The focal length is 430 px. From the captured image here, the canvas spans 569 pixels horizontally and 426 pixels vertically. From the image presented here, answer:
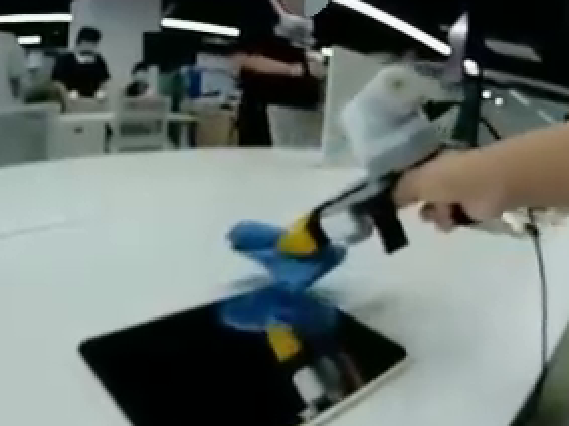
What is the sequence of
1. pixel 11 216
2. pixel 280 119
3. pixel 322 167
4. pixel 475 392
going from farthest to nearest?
pixel 280 119 → pixel 322 167 → pixel 11 216 → pixel 475 392

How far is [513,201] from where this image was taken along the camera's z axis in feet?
0.94

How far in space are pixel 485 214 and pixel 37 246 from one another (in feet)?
1.62

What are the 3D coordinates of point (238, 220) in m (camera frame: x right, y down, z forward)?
(-0.071, 0.011, 0.659)

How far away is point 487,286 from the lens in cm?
53.6

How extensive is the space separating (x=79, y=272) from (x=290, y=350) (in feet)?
0.81

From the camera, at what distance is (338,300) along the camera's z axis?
43.1 cm

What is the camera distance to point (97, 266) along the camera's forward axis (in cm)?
43.5

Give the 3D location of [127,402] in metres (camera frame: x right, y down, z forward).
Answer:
(-0.096, 0.118, 0.235)

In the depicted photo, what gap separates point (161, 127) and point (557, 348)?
350.4 cm

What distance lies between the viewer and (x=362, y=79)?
1.30m

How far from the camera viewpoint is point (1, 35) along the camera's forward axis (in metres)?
1.89

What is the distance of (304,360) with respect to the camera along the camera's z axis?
31.1 centimetres

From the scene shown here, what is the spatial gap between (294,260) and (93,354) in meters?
0.20

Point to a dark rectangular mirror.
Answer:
[234, 380]

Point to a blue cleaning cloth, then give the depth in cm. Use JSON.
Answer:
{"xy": [276, 252], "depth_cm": 40.3}

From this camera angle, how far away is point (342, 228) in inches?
14.08

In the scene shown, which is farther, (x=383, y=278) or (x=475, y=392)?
(x=383, y=278)

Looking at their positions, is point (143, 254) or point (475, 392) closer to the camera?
point (475, 392)
